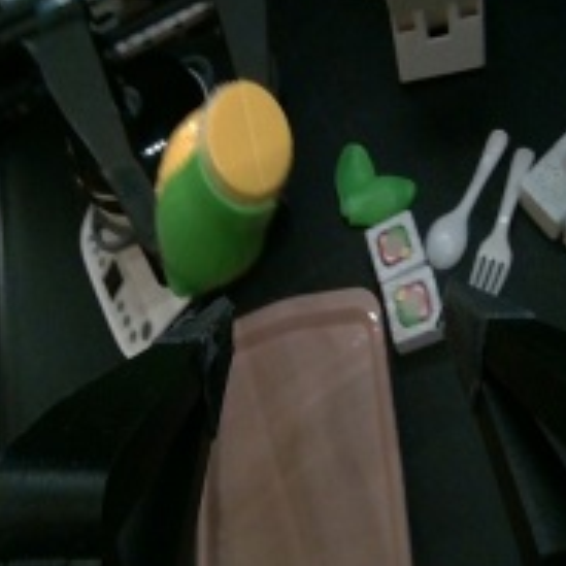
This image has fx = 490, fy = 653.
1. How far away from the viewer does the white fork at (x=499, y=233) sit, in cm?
35.9
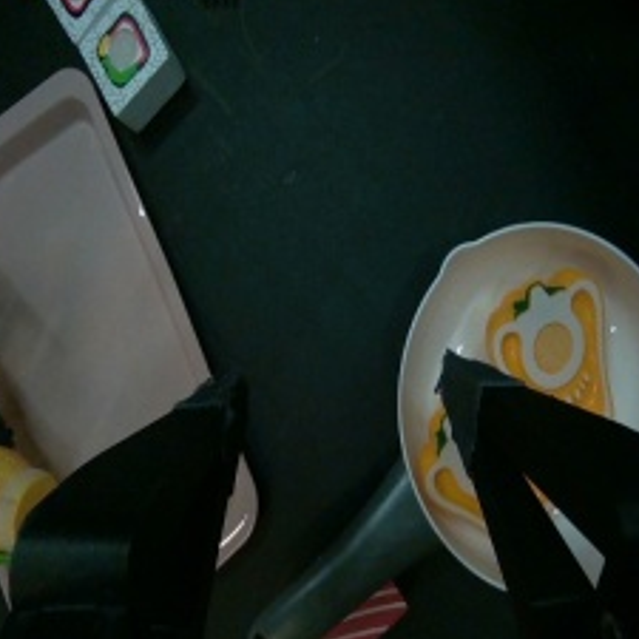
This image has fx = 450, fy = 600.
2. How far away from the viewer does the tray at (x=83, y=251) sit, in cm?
25.3
